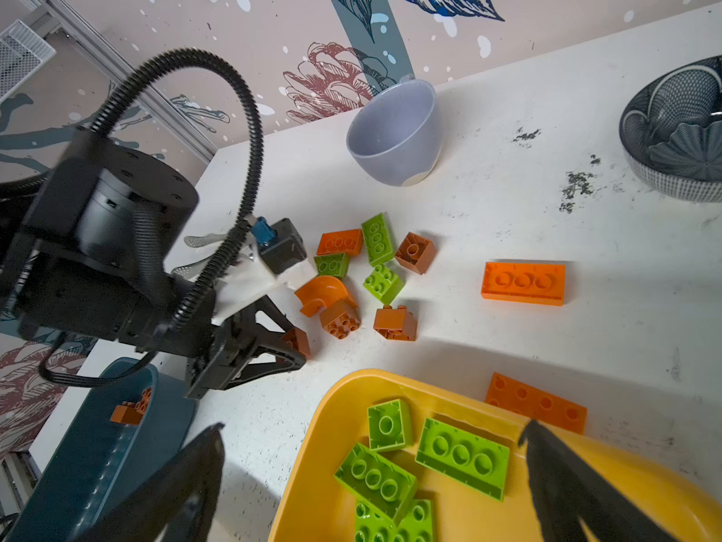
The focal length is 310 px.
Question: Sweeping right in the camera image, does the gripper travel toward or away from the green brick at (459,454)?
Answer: Toward.

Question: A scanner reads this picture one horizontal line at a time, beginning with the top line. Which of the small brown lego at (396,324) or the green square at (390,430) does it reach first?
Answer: The small brown lego.

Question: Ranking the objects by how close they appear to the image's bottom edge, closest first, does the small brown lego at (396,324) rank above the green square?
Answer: No.

